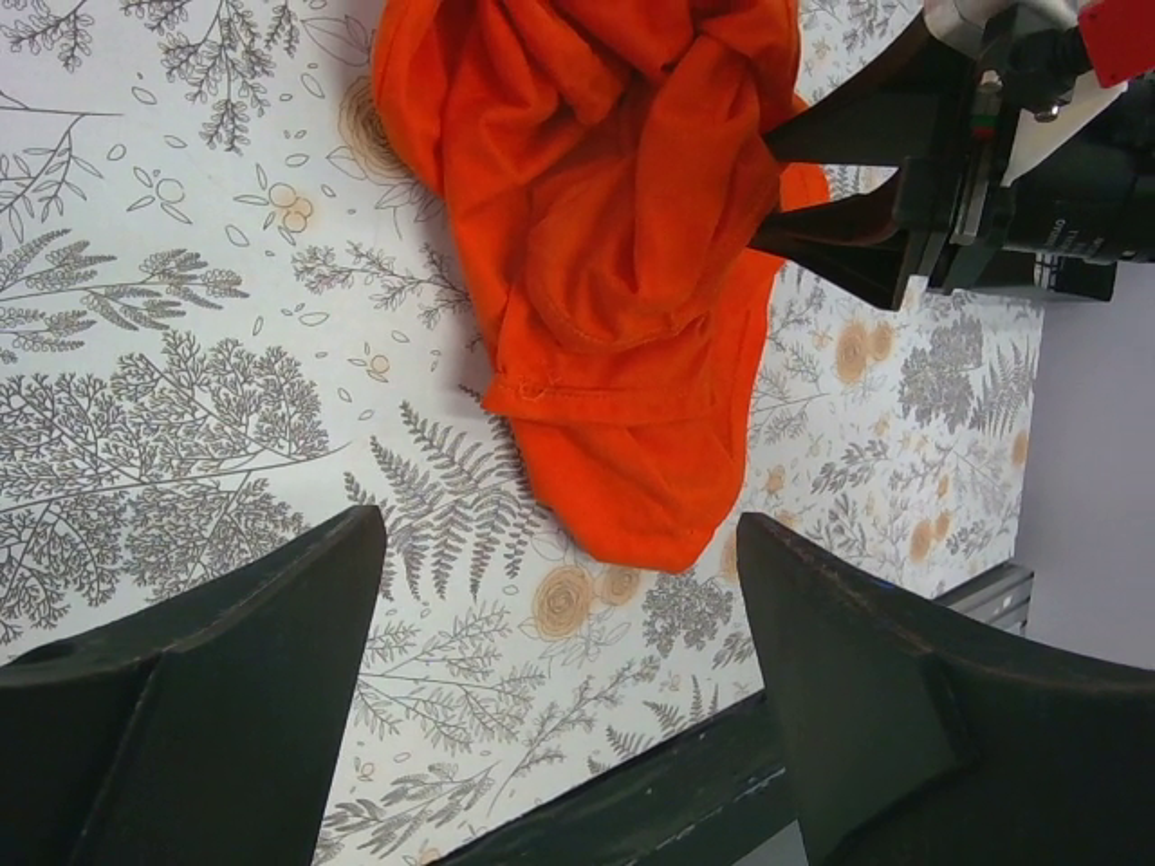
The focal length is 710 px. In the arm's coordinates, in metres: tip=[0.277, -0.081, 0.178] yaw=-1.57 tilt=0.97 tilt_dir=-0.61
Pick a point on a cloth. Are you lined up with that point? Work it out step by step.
Cloth: at (583, 134)
Where the gripper would land, going straight down: (295, 443)
Error right in the image ≈ 0.116 m
Error up in the image ≈ 0.127 m
Image right, in the arm's axes = (cos(yaw), sin(yaw)) = (cos(-1.57), sin(-1.57)) = (0.001, -1.000)
Image up, in the arm's axes = (-sin(yaw), cos(yaw)) = (1.000, 0.001)
Move = error right * image right + error up * image up = 0.116 * (0.001, -1.000) + 0.127 * (1.000, 0.001) = (0.127, -0.116) m
New position = tip + move = (0.277, -0.081) + (0.127, -0.116) = (0.404, -0.197) m
Length of the move = sqrt(0.127^2 + (-0.116)^2) = 0.172 m
Lined up (within 0.02 m)? 0.172 >= 0.02, so no
